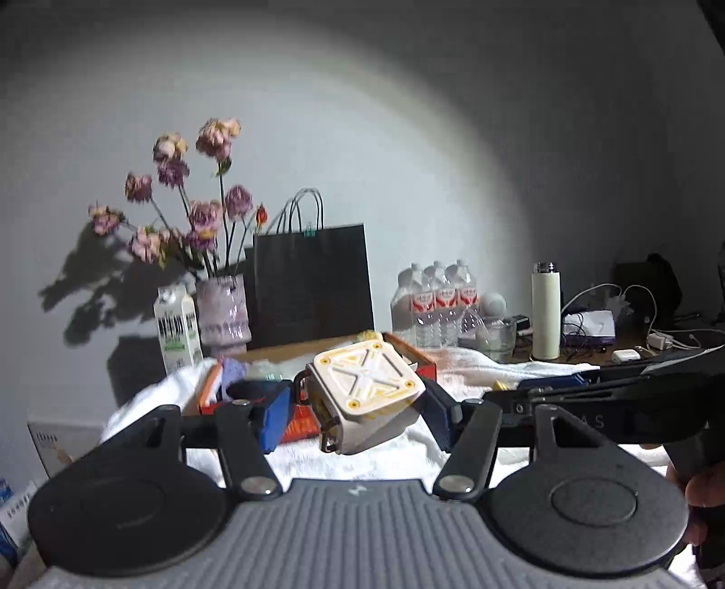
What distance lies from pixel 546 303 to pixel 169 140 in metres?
0.812

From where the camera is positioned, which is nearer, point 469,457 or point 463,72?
point 469,457

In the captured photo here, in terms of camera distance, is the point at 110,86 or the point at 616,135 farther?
the point at 616,135

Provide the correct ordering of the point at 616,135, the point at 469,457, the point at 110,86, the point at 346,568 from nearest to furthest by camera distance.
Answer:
the point at 346,568
the point at 469,457
the point at 110,86
the point at 616,135

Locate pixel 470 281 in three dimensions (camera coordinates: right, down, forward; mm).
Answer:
(283, -55, 831)

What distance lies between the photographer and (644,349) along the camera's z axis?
536 mm

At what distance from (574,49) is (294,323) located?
146.7 cm

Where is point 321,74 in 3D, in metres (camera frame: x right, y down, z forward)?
(-0.102, -0.605, 0.747)

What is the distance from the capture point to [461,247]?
0.852 meters

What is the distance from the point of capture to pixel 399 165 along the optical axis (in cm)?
80.7

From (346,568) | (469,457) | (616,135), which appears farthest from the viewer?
(616,135)

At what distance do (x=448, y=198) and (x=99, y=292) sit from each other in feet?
3.194

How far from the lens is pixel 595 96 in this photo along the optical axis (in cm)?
89.2

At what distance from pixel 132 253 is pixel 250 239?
30.5cm

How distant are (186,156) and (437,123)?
0.668 meters

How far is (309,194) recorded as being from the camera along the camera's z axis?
30.73 inches

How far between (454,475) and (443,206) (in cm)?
84.8

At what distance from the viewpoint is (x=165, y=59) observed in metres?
0.667

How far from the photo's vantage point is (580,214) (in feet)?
2.989

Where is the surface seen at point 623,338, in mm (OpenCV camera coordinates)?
(650, 86, 643)

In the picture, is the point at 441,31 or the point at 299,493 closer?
the point at 299,493

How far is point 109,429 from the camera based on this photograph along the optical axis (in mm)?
347

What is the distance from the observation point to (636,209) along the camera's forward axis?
3.159 ft
